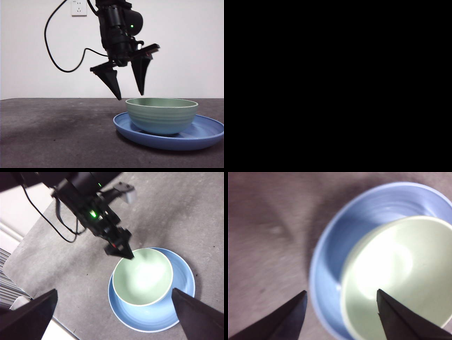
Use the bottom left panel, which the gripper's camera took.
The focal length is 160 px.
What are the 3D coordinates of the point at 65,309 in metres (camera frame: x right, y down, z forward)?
(-0.143, 0.156, 0.456)

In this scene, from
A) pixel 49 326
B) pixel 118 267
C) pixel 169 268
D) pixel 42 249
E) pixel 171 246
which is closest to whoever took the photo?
pixel 169 268

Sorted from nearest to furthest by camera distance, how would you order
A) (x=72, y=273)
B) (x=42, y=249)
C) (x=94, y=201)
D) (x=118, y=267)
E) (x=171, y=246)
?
(x=94, y=201)
(x=118, y=267)
(x=171, y=246)
(x=72, y=273)
(x=42, y=249)

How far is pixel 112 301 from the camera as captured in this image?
0.381 meters

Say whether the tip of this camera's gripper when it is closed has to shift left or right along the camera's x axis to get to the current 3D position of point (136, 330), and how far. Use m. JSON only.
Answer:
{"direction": "right", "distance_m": 0.045}

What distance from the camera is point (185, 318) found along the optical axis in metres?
0.102

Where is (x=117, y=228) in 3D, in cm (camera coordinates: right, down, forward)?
(0.5, -5.0, 29.3)

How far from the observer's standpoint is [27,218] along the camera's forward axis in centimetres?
132.5

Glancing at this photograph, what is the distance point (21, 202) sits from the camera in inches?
48.13

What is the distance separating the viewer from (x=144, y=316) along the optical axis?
351 mm

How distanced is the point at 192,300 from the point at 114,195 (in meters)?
0.228

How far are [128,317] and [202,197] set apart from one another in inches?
14.85

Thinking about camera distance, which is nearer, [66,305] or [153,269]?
[153,269]

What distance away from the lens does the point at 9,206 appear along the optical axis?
3.914ft

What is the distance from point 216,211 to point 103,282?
1.147ft

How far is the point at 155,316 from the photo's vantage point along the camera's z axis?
342 mm

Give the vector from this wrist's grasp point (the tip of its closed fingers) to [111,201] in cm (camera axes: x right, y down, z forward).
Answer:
(-0.7, -12.6, 15.9)

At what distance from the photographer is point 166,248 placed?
41.3cm

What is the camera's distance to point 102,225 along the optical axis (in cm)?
27.9

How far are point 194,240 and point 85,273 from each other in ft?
1.039

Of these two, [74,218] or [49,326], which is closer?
[49,326]

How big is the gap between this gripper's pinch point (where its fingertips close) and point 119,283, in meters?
0.254

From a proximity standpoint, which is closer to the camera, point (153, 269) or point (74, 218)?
point (153, 269)

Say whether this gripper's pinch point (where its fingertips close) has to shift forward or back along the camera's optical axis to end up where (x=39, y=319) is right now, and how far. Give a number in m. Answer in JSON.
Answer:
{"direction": "back", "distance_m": 0.025}

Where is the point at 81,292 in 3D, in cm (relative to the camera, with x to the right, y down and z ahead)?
(-9.7, 10.8, 46.1)

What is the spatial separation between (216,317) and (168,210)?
0.442m

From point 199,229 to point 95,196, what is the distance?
0.281 m
